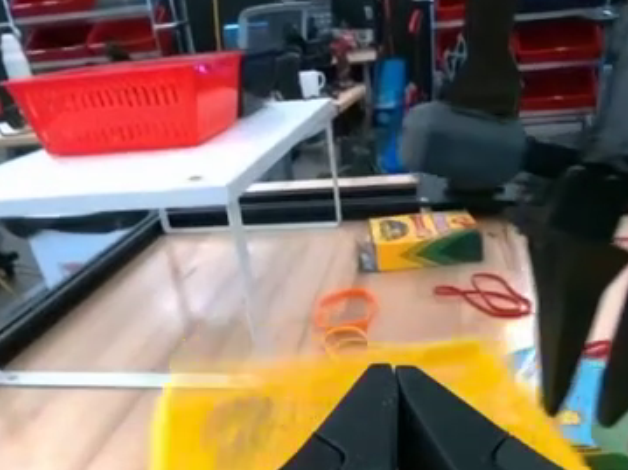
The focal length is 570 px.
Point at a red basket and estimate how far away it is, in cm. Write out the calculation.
Pixel: (123, 107)
Edges: (26, 117), (239, 95)
Size in pixels = √((239 - 26)² + (117 - 95)²) = 214 px
True size ≈ 16.0 cm
Depth = focal length · true size / size in pixels = 570 · 16.0 / 214 = 42.6 cm
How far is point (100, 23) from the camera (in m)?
3.899
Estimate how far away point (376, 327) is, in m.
0.423
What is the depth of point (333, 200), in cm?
65.5
